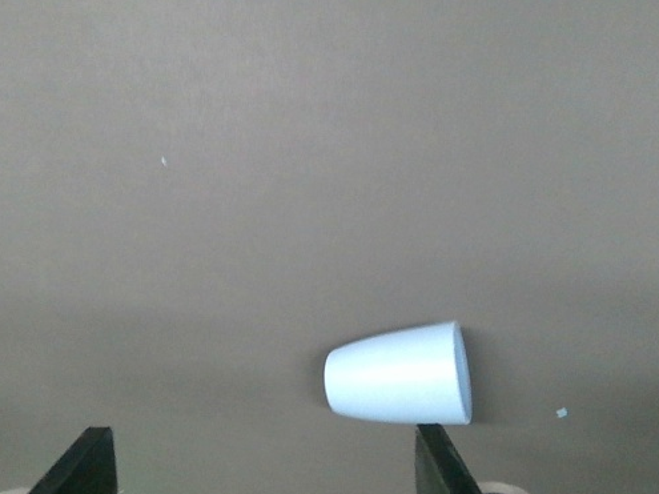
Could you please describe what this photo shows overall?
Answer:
A smooth, pale cup-shaped object lies on its side on a plain grey-brown surface. Two dark gripper fingers reach in from the bottom edge, and a couple of tiny light specks are scattered on the surface.
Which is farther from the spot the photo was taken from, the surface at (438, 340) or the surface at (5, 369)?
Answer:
surface at (5, 369)
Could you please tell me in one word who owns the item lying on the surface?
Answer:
Unknown
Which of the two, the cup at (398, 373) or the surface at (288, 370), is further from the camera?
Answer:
surface at (288, 370)
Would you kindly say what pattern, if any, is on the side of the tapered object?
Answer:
None visible; it looks plain.
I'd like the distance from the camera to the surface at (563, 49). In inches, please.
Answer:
16.0
